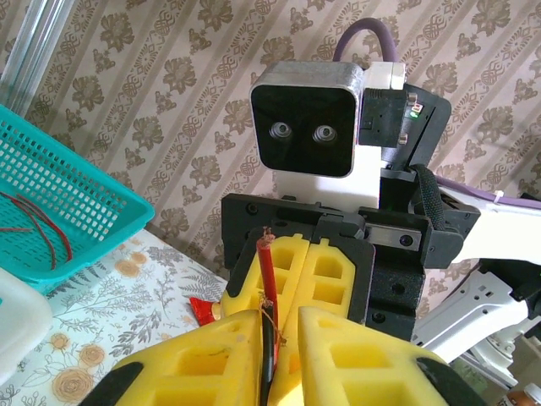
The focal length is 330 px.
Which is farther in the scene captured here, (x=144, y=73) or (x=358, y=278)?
(x=144, y=73)

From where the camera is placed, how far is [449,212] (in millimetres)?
251

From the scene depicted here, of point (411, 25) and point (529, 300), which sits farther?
point (411, 25)

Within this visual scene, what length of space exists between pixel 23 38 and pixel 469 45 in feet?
2.700

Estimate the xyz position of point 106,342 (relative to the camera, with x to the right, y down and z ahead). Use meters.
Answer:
(-0.208, 0.173, 0.405)

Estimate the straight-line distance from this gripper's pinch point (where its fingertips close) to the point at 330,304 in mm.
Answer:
28

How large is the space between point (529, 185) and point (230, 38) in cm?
66.0

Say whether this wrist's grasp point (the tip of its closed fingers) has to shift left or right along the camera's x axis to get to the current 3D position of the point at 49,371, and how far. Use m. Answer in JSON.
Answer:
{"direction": "left", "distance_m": 0.235}

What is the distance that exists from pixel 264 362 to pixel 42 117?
2.584ft

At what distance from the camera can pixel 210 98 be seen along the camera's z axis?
0.649 metres

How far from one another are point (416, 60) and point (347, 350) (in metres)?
0.665

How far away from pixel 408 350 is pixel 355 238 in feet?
0.234

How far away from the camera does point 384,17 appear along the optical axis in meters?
0.593

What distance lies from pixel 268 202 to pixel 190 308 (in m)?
0.449

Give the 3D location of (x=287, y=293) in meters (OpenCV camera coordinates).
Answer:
(0.005, 0.032, 0.117)

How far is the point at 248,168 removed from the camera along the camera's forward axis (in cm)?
68.1

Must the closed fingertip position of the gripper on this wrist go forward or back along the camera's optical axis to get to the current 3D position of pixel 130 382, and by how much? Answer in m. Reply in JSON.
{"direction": "back", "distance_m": 0.035}

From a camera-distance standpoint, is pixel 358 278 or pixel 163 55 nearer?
pixel 358 278

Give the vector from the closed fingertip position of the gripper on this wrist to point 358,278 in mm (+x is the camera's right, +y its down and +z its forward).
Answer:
(30, -7, 27)

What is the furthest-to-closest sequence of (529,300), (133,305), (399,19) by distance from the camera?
1. (399,19)
2. (133,305)
3. (529,300)

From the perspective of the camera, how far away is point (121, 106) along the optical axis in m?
0.663

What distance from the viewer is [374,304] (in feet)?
0.524

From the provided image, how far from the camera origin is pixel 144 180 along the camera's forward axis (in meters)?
0.701

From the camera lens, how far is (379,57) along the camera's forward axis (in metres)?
0.612

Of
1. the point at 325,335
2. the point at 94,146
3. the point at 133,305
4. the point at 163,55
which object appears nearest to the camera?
the point at 325,335

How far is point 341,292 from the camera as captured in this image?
0.389 ft

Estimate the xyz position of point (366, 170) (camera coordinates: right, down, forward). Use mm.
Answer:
(42, -15, 149)
